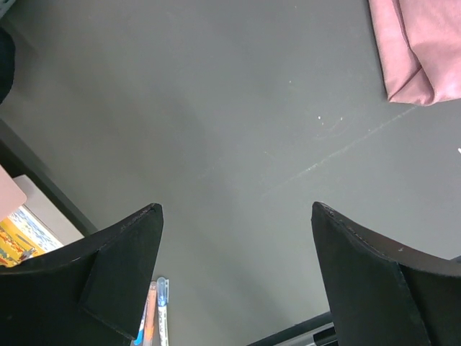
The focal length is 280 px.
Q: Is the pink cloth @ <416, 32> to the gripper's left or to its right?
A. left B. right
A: B
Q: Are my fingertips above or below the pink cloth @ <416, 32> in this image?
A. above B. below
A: B
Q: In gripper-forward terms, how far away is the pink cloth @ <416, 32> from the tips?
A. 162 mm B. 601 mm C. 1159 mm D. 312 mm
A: A
